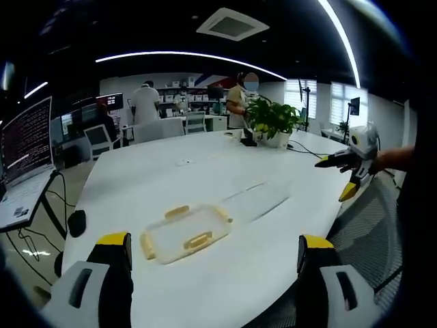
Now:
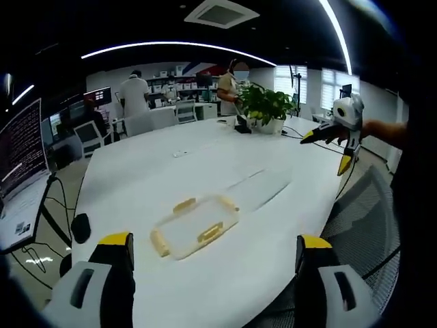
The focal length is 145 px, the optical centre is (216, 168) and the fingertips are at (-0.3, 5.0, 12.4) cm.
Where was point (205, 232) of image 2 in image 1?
[192, 240]
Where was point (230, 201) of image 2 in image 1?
[224, 212]
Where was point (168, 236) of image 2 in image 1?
[156, 240]
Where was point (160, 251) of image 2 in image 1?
[146, 253]
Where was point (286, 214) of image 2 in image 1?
[282, 228]
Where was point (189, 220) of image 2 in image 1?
[181, 227]
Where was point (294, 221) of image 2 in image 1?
[291, 236]
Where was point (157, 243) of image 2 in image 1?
[145, 246]
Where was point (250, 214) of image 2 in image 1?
[245, 226]
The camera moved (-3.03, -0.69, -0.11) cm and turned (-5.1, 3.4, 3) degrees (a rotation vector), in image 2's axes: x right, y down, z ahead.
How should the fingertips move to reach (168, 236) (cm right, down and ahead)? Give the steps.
Same point in image 1: (156, 240)
Lens distortion: too large to triangulate
Estimated depth: about 26.6 cm
Right of the camera: about -9.9 cm
Down from the camera: about 14.1 cm
Offset = (right, down, depth) - fingertips = (-9.9, 14.1, 26.6) - (-0.3, 5.0, 12.4) = (-9.6, 9.1, 14.2) cm
Is that point where the fingertips would close? no
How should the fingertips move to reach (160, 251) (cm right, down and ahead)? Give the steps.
Same point in image 1: (146, 253)
Lens distortion: too large to triangulate
Estimated depth: about 22.9 cm
Right of the camera: about -10.7 cm
Down from the camera: about 15.7 cm
Offset = (right, down, depth) - fingertips = (-10.7, 15.7, 22.9) - (-0.3, 5.0, 12.4) = (-10.4, 10.7, 10.5) cm
Is that point where the fingertips would close? no
